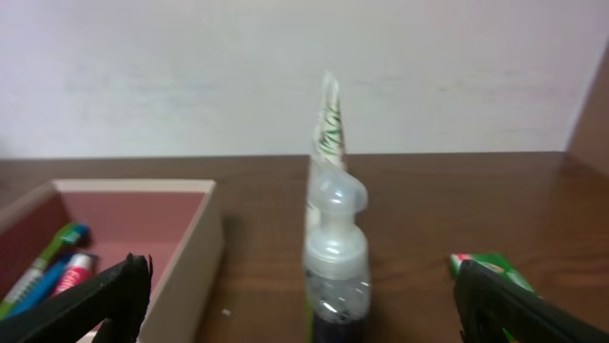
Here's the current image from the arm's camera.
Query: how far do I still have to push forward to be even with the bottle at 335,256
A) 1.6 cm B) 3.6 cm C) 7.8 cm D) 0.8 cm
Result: C) 7.8 cm
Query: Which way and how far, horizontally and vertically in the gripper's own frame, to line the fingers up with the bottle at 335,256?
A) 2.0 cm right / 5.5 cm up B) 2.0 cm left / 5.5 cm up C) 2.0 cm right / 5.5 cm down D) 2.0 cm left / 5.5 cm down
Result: C) 2.0 cm right / 5.5 cm down
